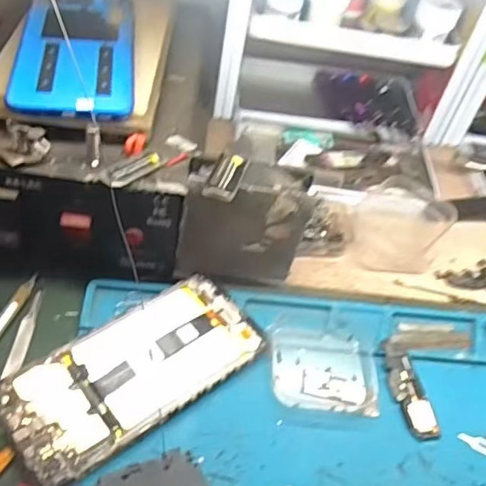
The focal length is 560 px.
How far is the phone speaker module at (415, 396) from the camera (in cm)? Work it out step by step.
Edge pixels: (387, 340), (432, 439)
Actual span ≈ 6.9 cm
Apparent span = √((432 - 387)² + (439 - 340)²) = 109 px
Depth = focal length × actual span / apparent span = 560 × 6.9 / 109 = 35.4 cm
